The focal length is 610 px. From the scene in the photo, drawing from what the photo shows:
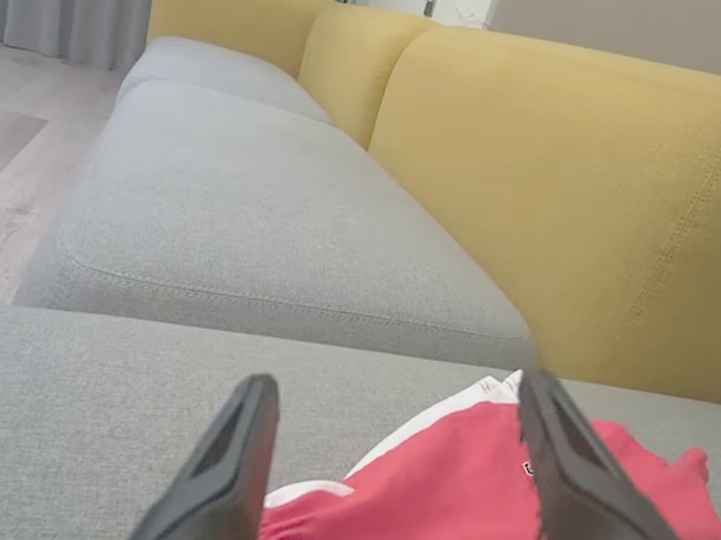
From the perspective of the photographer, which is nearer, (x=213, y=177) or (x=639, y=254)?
(x=639, y=254)

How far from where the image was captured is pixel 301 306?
0.609 metres

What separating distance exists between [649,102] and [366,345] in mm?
449

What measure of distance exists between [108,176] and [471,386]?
0.519m

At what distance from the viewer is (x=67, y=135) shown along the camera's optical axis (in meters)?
2.109

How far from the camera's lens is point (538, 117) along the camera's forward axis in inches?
36.21

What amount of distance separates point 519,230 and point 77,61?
125.27 inches

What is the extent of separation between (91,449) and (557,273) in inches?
25.07

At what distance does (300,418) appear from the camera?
34.5 cm

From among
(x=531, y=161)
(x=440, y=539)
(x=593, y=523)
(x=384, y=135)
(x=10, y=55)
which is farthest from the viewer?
(x=10, y=55)

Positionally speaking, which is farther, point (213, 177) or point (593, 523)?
point (213, 177)

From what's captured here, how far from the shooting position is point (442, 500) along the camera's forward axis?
258 millimetres

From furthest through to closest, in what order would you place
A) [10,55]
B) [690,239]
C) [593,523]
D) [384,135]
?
[10,55] > [384,135] > [690,239] > [593,523]

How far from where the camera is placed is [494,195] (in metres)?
0.969

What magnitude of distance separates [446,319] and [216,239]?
0.850 feet

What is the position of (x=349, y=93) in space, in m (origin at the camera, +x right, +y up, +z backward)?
(-0.030, 0.512, -1.859)

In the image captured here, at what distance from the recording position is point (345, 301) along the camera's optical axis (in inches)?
24.87

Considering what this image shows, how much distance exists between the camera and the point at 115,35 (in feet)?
11.073

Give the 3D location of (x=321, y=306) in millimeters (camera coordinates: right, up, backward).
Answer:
(-38, -38, -618)

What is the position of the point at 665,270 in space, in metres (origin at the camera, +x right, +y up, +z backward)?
(0.334, 0.000, -0.654)

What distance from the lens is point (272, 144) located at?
107.0cm

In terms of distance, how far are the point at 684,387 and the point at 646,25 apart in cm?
81.0

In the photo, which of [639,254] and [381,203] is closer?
[639,254]
